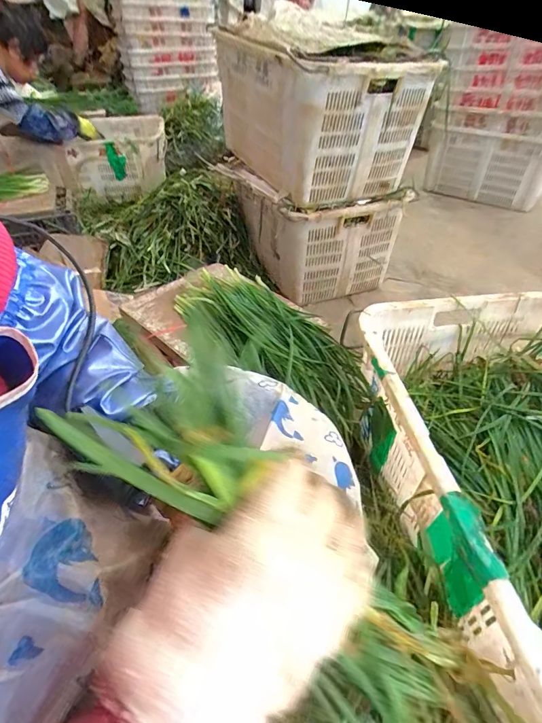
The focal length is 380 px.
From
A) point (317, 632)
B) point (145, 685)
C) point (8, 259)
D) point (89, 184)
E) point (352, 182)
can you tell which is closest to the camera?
point (145, 685)

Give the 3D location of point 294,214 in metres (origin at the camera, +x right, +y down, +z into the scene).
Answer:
(0.066, -0.414, 1.078)

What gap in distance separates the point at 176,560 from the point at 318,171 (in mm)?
1047

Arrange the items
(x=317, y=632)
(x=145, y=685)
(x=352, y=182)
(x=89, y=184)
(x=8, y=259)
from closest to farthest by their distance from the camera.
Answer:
(x=145, y=685), (x=317, y=632), (x=8, y=259), (x=352, y=182), (x=89, y=184)

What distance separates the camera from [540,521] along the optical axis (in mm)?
608

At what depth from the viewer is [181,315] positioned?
2.934 feet

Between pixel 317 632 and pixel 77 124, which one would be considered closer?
pixel 317 632

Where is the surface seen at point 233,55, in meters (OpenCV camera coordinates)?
(-0.112, -0.924, 1.156)

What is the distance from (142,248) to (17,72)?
0.93 m

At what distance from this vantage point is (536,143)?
1483 mm

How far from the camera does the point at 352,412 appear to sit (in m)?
0.73

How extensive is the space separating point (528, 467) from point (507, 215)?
140.0 cm

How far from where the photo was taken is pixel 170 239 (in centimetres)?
140.3

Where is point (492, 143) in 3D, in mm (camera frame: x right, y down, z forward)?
(894, -880, 1548)

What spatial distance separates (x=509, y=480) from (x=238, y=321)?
0.58 m

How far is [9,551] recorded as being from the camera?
221mm

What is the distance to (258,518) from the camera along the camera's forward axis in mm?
192

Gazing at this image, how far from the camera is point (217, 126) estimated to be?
6.712 feet

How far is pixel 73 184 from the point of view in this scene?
5.672 feet

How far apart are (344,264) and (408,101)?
46.9 cm

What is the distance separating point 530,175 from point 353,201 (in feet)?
3.15

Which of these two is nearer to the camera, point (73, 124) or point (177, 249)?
point (177, 249)

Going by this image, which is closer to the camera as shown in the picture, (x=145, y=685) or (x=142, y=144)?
(x=145, y=685)
